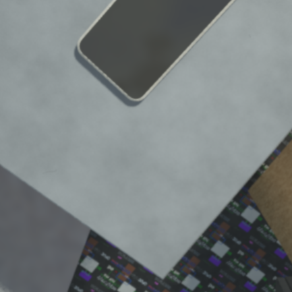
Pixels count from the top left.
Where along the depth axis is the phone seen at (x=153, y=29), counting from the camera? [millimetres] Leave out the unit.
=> 353
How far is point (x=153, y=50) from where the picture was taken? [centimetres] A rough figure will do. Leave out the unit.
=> 36
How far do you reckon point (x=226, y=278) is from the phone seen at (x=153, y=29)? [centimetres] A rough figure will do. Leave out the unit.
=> 123
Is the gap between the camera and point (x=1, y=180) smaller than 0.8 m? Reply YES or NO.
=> NO
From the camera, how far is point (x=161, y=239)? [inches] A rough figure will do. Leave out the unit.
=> 16
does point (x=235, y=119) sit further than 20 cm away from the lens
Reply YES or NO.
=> YES
